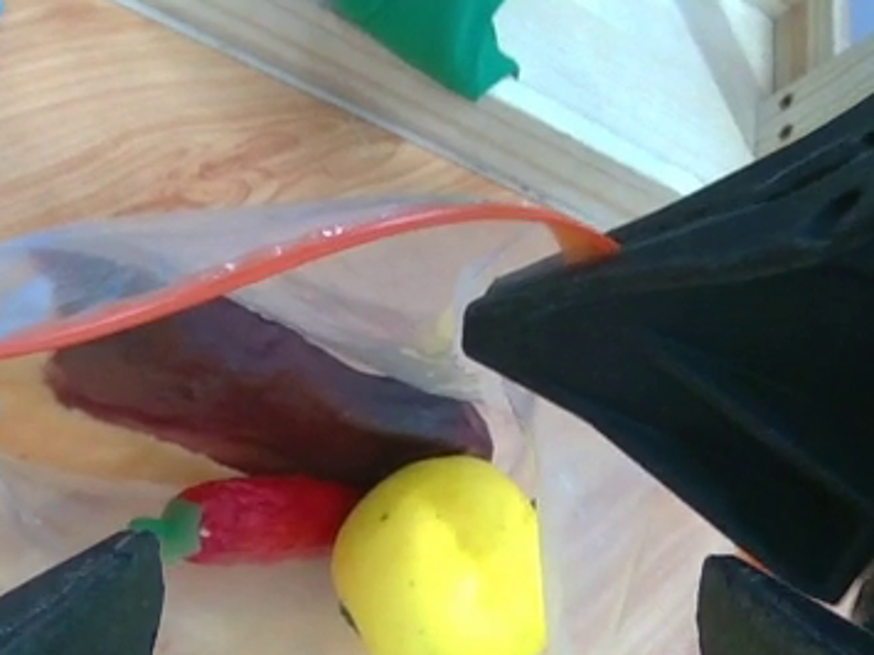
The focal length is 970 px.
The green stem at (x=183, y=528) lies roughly 8.3 inches from the fingertips.
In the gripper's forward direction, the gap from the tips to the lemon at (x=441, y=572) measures 3.4 inches.
